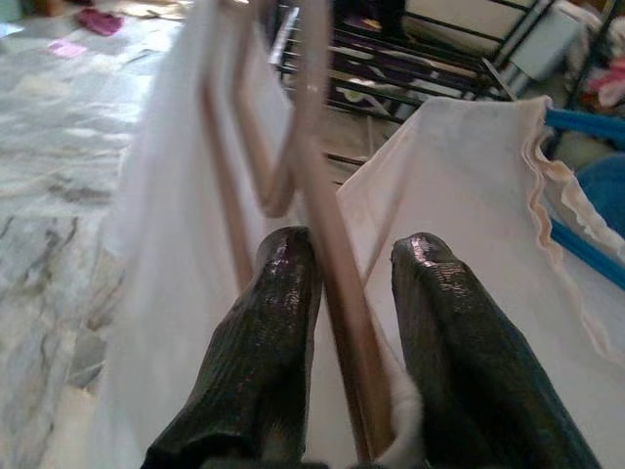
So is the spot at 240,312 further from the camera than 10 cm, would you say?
no
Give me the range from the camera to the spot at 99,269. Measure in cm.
91.4 cm
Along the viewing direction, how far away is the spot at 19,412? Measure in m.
0.683 m
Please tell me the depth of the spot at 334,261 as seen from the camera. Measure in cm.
8.4 cm
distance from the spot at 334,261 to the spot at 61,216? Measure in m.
1.115 m
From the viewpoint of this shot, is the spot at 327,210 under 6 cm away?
no
